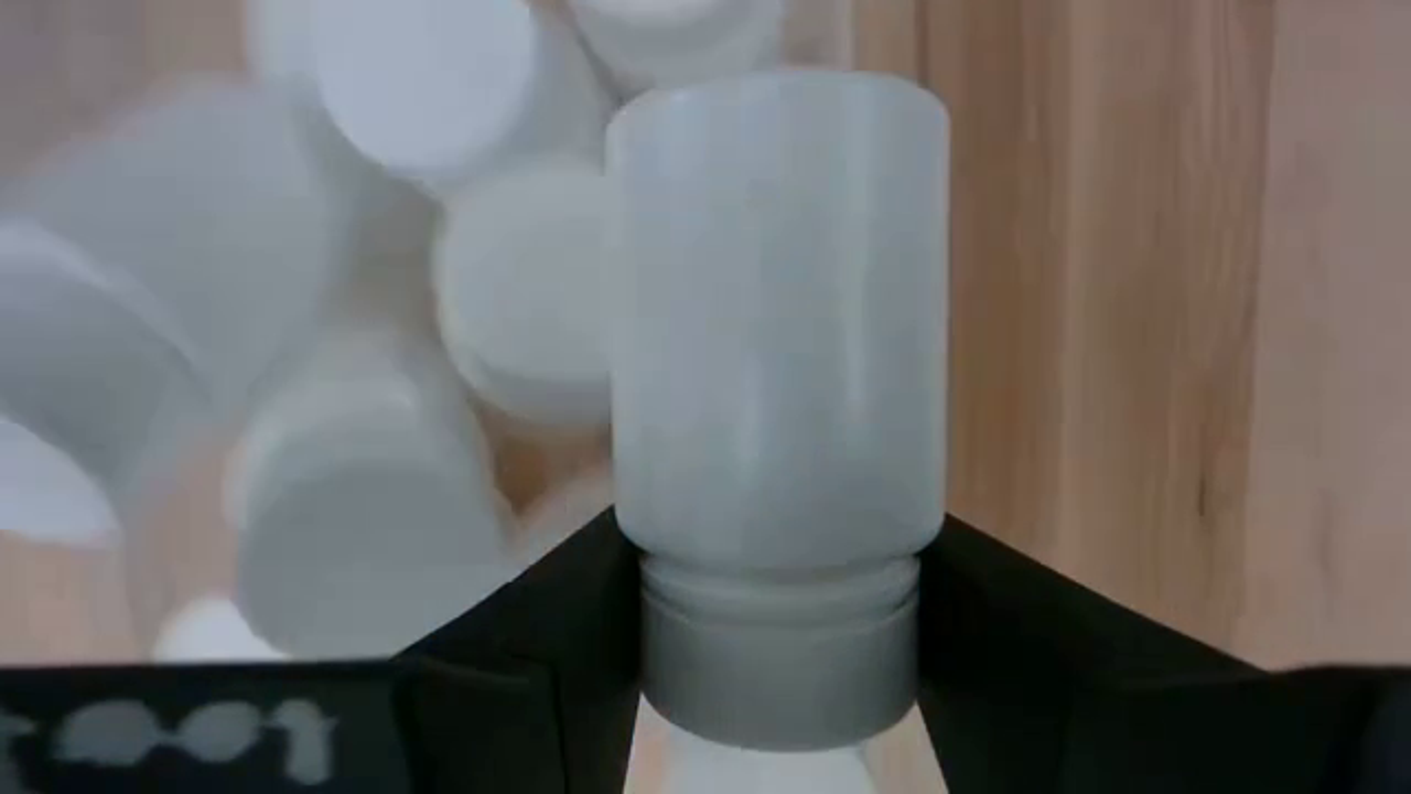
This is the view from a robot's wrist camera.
| the bottle @ (777, 168) depth value | 6.8 centimeters |
| length of the bottle @ (777, 168) | 6.8 centimeters |
| width across the bottle @ (777, 168) | 3.7 centimeters |
